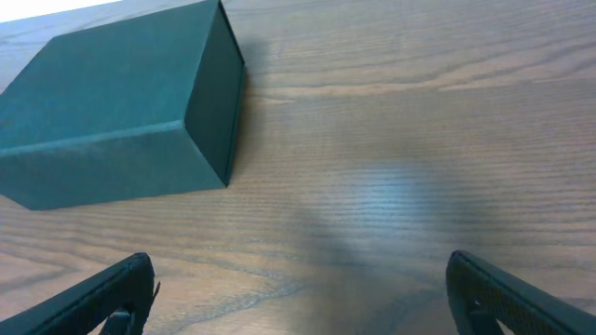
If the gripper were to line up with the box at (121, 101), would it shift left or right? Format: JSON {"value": "left"}
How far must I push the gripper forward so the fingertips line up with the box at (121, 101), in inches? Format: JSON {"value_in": 6.1}
